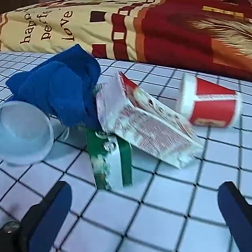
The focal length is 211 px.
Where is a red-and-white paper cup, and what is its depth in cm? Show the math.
Location: (210, 104)
Edges: (200, 126), (215, 84)
Apparent size = √((215 − 200)² + (126 − 84)²) = 45 px
Real size ≈ 5.8 cm
Distance = focal length × real size ÷ apparent size = 211 × 5.8 ÷ 45 = 27.2 cm
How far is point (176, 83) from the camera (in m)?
0.387
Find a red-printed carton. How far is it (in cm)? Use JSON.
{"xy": [148, 124], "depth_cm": 17.6}
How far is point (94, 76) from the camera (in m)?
0.215
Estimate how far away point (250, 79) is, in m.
0.411
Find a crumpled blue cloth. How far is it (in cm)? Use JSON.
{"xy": [63, 89], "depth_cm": 18.8}
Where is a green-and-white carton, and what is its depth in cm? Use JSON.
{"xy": [113, 161], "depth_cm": 17.8}
